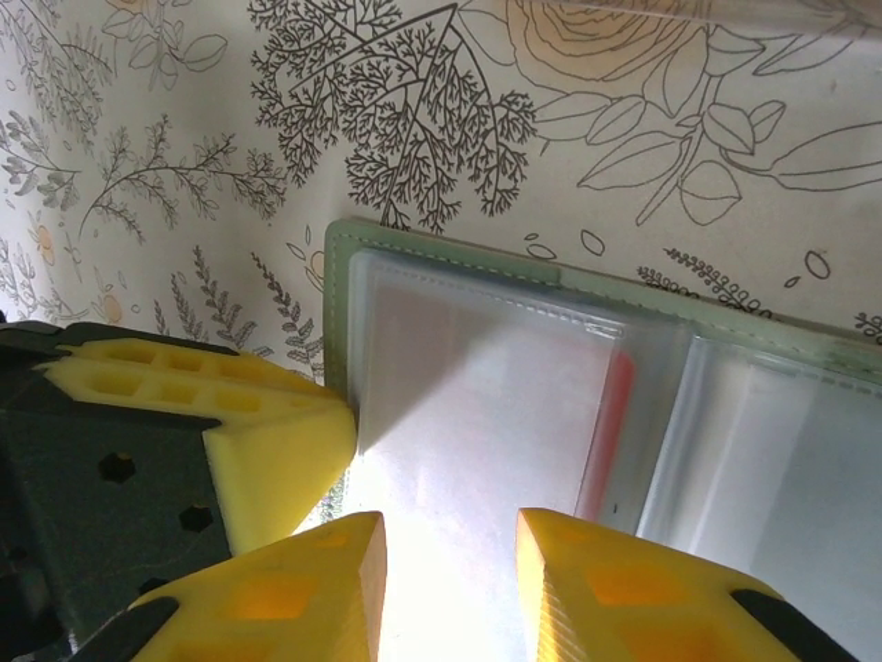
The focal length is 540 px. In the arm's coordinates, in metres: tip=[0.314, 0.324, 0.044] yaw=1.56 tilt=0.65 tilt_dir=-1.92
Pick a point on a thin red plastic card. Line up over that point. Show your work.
Thin red plastic card: at (616, 415)
Going straight down, the gripper lands at: (503, 490)
Offset right in the picture ≈ 0.022 m
Offset up in the picture ≈ 0.020 m
Picture right, in the arm's axes = (cos(yaw), sin(yaw)) = (cos(1.56), sin(1.56)) = (0.011, 1.000)
Picture up, in the arm's axes = (-sin(yaw), cos(yaw)) = (-1.000, 0.011)
Move = offset right × picture right + offset up × picture up = 0.022 × (0.011, 1.000) + 0.020 × (-1.000, 0.011) = (-0.020, 0.022) m
New position = tip + move = (0.314, 0.324) + (-0.020, 0.022) = (0.294, 0.346) m
Distance to move = √((-0.020)² + 0.022²) = 0.030 m
Lined up already (within 0.02 m)? 0.030 ≥ 0.02, so no
